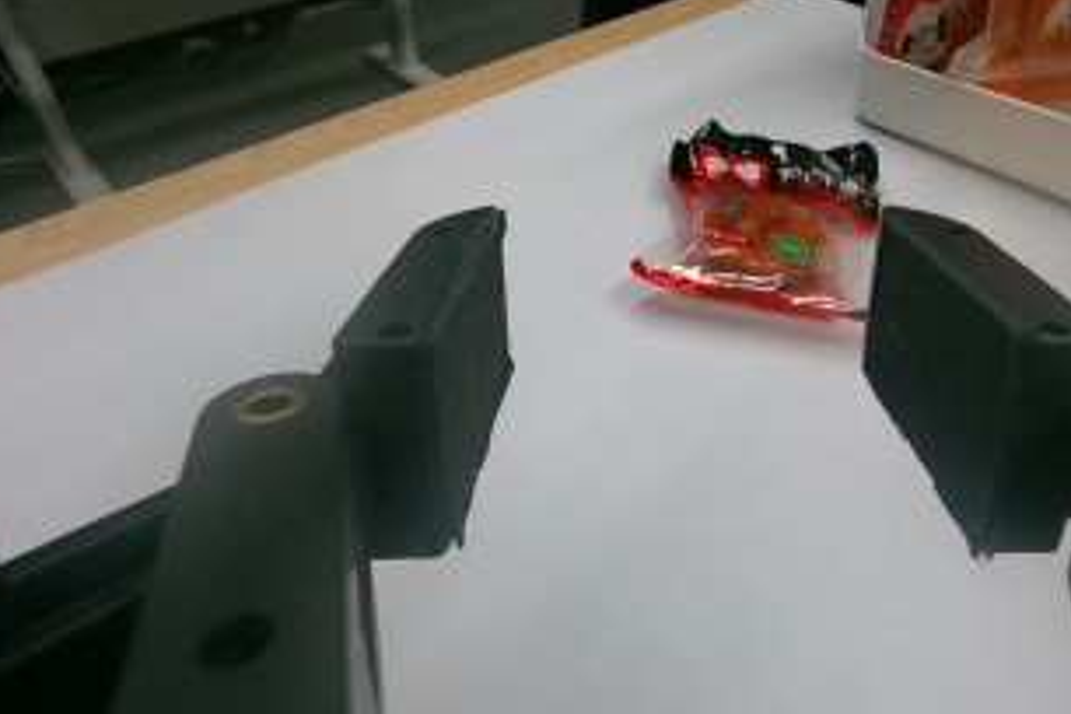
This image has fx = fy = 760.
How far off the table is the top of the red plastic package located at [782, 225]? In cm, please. 2.2 centimetres
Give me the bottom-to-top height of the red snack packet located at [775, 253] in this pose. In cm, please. 2.2 centimetres
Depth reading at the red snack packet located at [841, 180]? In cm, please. 42.5 centimetres
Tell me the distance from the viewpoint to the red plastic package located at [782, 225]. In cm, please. 36.9 centimetres
